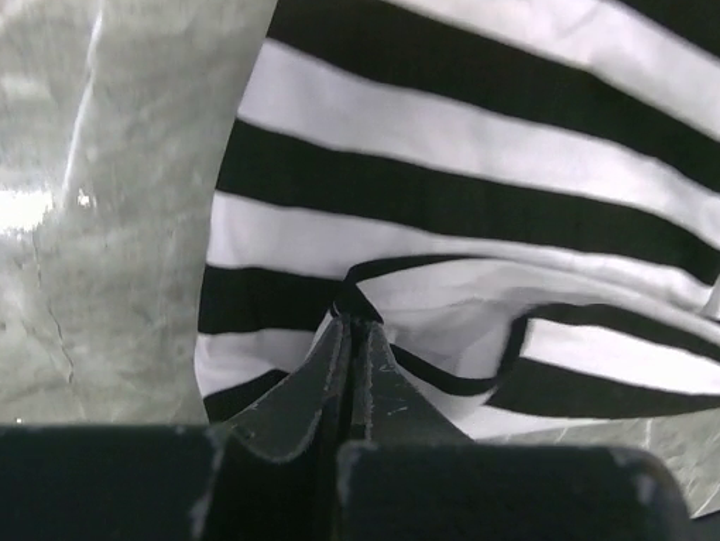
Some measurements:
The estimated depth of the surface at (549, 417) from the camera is 20.3 cm.
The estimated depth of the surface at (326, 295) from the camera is 16.6 cm.
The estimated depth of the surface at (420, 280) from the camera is 17.1 cm.
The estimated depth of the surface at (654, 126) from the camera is 16.7 cm.
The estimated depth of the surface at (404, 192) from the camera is 16.0 cm.
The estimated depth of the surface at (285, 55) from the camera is 13.5 cm.
